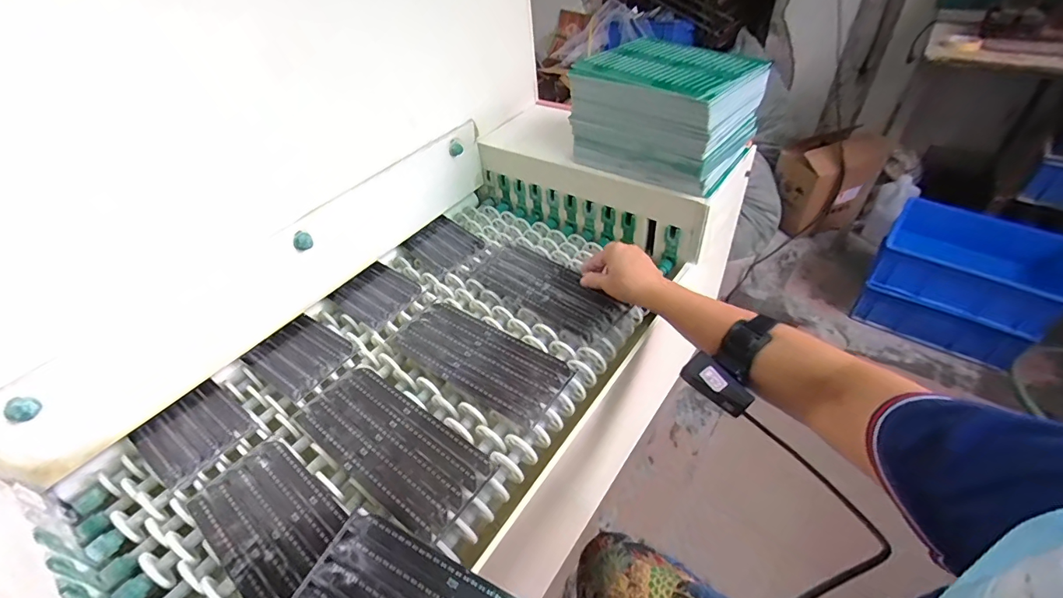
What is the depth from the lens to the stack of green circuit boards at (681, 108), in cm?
65.3
